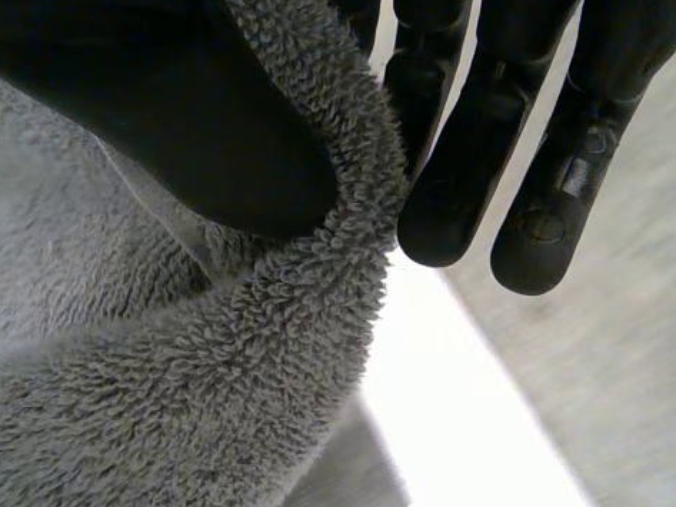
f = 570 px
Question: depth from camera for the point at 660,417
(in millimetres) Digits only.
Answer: 499

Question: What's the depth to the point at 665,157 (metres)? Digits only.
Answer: 0.491

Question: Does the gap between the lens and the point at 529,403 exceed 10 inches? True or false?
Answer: True.

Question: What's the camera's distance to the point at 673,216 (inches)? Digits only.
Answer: 19.2

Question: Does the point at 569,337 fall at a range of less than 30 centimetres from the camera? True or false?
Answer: False.

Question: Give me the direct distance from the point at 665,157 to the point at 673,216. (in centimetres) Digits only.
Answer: 5.2

